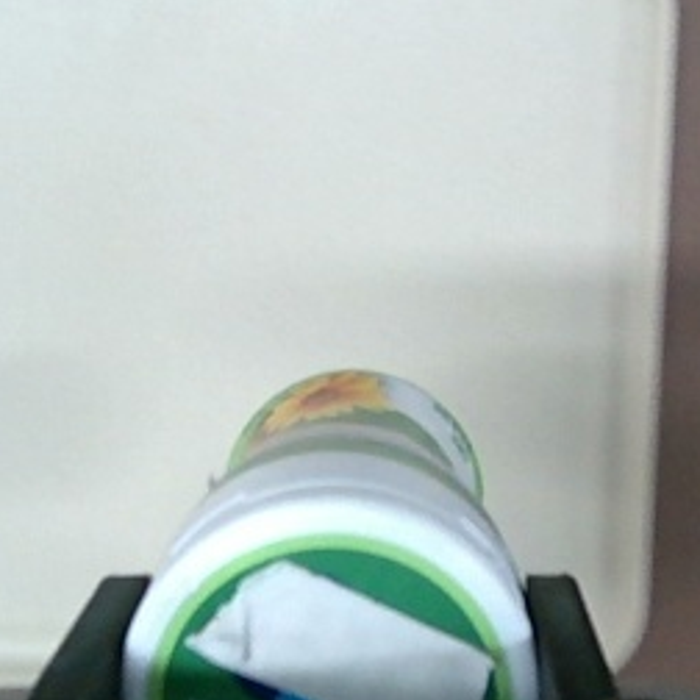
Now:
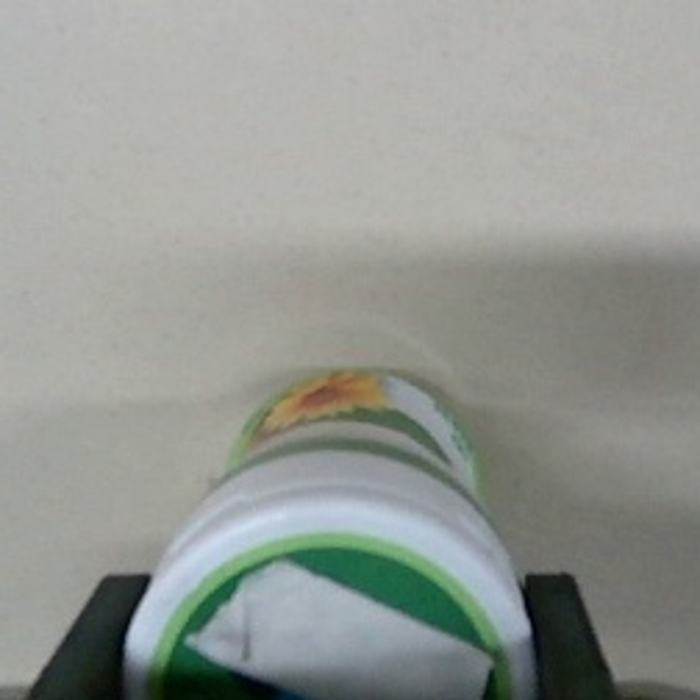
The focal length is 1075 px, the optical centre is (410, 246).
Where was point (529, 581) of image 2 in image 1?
on the gripper
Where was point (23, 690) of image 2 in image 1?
on the gripper
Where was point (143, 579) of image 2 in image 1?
on the gripper
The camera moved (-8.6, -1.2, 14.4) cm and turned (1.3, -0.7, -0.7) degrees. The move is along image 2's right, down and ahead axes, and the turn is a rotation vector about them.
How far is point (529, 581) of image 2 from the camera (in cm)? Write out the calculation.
In image 1: it moves with the camera, so can't triangulate
Depth by eye ≈ 13.9 cm
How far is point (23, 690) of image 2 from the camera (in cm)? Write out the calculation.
In image 1: it moves with the camera, so can't triangulate
Depth by eye ≈ 11.8 cm
